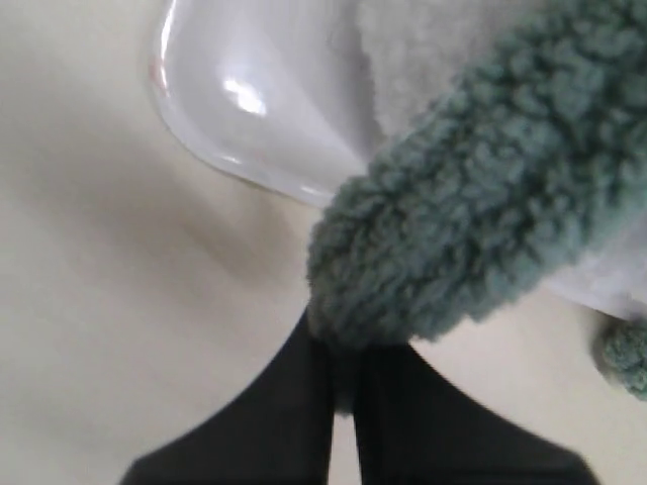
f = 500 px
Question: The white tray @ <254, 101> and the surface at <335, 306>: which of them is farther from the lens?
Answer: The white tray @ <254, 101>.

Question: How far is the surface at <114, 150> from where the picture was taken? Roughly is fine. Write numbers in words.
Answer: One hundred fifty-seven millimetres.

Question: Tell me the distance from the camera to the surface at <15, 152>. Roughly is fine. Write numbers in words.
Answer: One hundred forty-nine millimetres.

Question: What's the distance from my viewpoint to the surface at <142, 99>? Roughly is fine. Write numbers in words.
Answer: One hundred fifty-six millimetres.

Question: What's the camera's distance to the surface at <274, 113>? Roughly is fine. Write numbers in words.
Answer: One hundred sixty-seven millimetres.

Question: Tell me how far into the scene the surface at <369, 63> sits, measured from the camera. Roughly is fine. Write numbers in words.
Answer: One hundred sixty-nine millimetres.

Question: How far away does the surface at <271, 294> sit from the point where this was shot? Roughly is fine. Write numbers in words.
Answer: One hundred eighty-one millimetres.

